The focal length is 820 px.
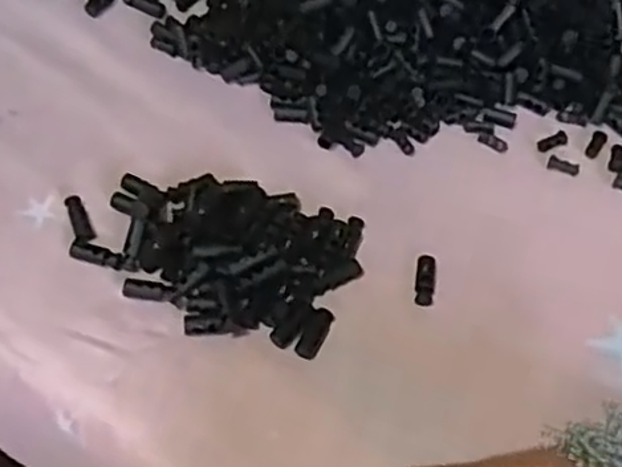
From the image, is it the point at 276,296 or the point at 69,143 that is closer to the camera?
the point at 276,296

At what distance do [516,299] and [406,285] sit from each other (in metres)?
0.05

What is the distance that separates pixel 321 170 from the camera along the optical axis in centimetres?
44.0

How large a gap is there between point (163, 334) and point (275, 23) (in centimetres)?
19.7

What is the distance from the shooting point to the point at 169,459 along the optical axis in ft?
1.14

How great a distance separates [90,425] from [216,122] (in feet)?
0.59

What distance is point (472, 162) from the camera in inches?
17.56

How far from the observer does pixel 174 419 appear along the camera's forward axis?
0.36 meters

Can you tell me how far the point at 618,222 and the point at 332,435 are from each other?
19.1 centimetres

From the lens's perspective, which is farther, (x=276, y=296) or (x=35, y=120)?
(x=35, y=120)

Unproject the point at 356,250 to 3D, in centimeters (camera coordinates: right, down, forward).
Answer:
(2.2, 0.8, 40.8)

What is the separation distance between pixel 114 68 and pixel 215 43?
0.201 feet

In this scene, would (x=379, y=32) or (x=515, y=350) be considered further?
(x=379, y=32)

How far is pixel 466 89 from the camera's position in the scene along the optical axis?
464 millimetres

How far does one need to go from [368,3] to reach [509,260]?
0.17 meters

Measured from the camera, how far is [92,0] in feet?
1.70

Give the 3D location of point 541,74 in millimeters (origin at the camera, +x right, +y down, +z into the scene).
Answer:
(133, -91, 470)

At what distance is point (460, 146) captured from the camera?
0.45 metres

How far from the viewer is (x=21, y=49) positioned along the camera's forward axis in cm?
49.2

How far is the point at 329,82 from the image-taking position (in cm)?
45.6

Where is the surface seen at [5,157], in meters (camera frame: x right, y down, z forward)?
(-0.161, -0.040, 0.438)
